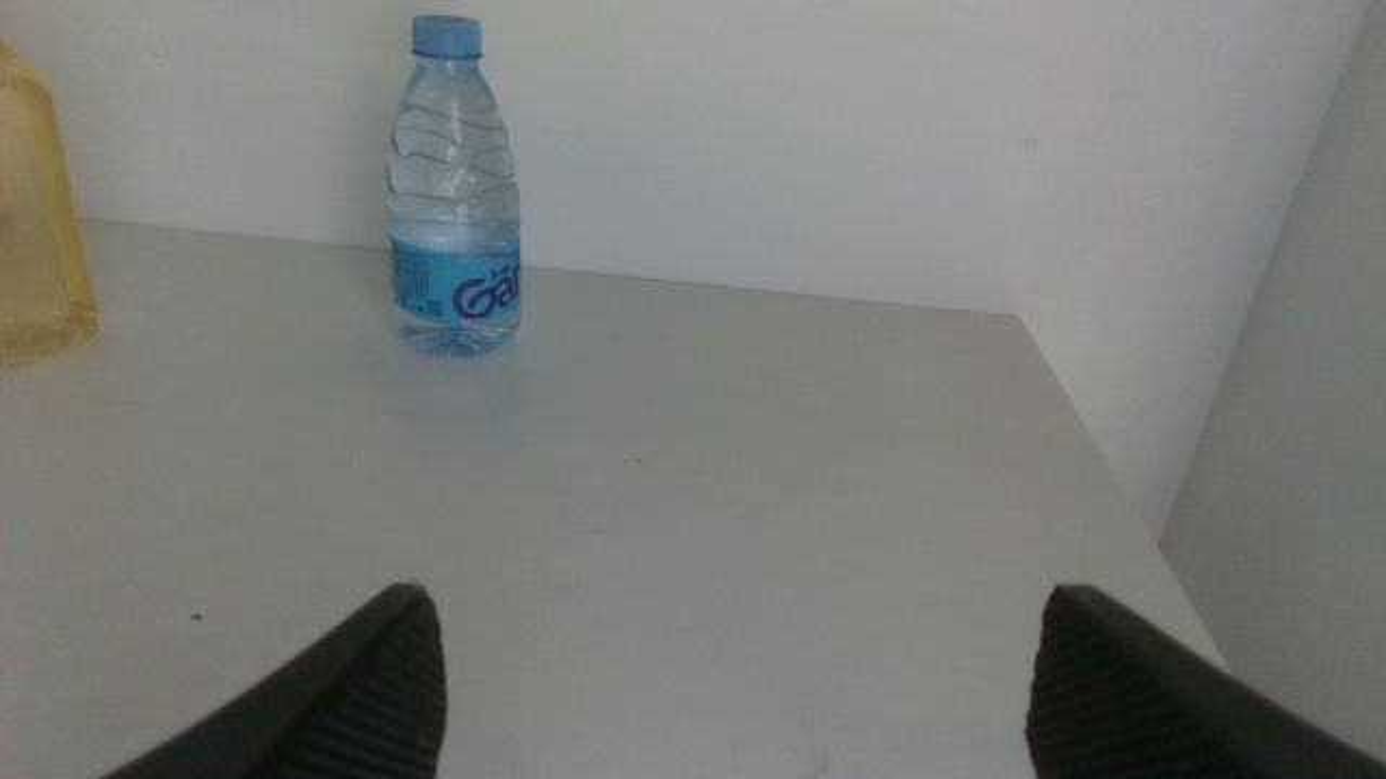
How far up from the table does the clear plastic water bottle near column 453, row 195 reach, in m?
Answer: about 0.161 m
